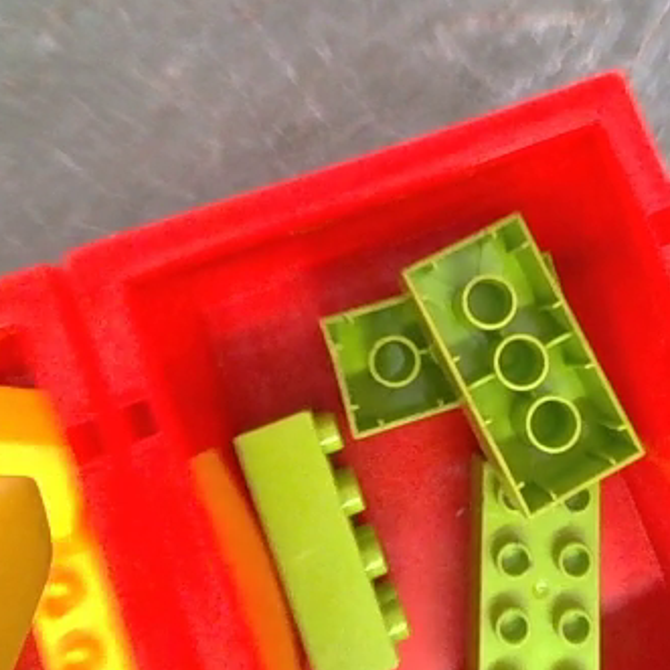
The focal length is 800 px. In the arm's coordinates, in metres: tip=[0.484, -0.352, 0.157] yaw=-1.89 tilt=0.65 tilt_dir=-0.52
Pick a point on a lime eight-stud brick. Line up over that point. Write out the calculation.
Lime eight-stud brick: at (537, 563)
Going straight down, the gripper lands at: (362, 436)
Offset right in the image ≈ 0.046 m
Offset up in the image ≈ -0.033 m
Image right, in the arm's axes = (cos(yaw), sin(yaw)) = (cos(-1.89), sin(-1.89)) = (-0.314, -0.949)
Image up, in the arm's axes = (-sin(yaw), cos(yaw)) = (0.949, -0.314)
Move = offset right × image right + offset up × image up = 0.046 × (-0.314, -0.949) + (-0.033) × (0.949, -0.314) = (-0.046, -0.033) m
Target = tip + move = (0.484, -0.352) + (-0.046, -0.033) = (0.438, -0.385) m
Length of the move = √((-0.046)² + (-0.033)²) = 0.057 m
Lined up before the move (within 0.02 m)? 0.057 ≥ 0.02, so no
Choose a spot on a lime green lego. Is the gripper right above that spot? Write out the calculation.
Lime green lego: at (330, 561)
Going straight down, the gripper lands at: (362, 436)
Offset right in the image ≈ -0.008 m
Offset up in the image ≈ -0.028 m
Image right, in the arm's axes = (cos(yaw), sin(yaw)) = (cos(-1.89), sin(-1.89)) = (-0.314, -0.949)
Image up, in the arm's axes = (-sin(yaw), cos(yaw)) = (0.949, -0.314)
Move = offset right × image right + offset up × image up = -0.008 × (-0.314, -0.949) + (-0.028) × (0.949, -0.314) = (-0.024, 0.016) m
Target = tip + move = (0.484, -0.352) + (-0.024, 0.016) = (0.460, -0.336) m
Length of the move = √((-0.024)² + 0.016²) = 0.029 m
Lined up (within 0.02 m)? 0.029 ≥ 0.02, so no
